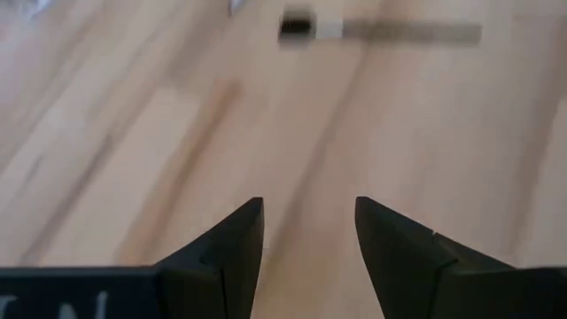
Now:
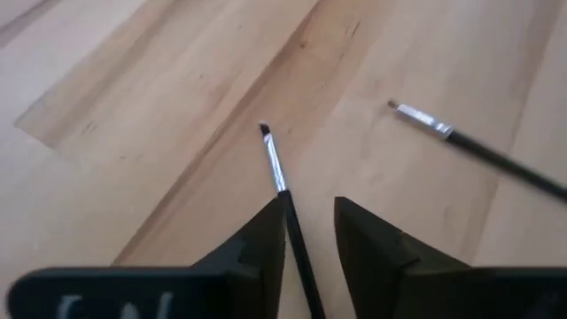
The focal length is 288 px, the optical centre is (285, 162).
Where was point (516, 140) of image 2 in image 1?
hidden
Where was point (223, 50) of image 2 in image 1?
hidden
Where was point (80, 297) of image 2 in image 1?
on the gripper
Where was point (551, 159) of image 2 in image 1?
out of view
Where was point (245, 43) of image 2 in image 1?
hidden
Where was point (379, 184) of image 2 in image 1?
out of view
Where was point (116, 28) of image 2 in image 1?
[138, 222]
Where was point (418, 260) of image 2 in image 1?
on the gripper
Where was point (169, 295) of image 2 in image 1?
on the gripper
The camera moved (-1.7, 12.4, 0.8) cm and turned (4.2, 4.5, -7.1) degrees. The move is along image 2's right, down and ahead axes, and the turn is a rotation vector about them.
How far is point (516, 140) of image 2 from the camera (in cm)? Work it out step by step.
Match in image 1: hidden, so can't triangulate
Depth by eye: about 16.3 cm
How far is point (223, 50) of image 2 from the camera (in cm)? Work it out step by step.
Match in image 1: hidden, so can't triangulate
Depth by eye: about 17.4 cm
